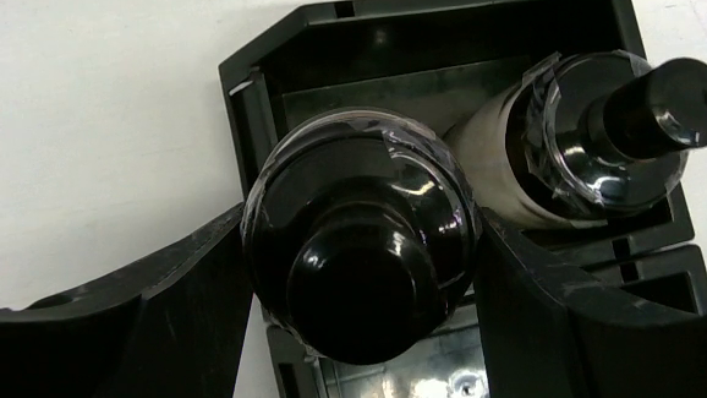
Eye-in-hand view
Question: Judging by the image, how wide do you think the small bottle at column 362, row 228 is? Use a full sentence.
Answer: The width of the small bottle at column 362, row 228 is 0.058 metres.

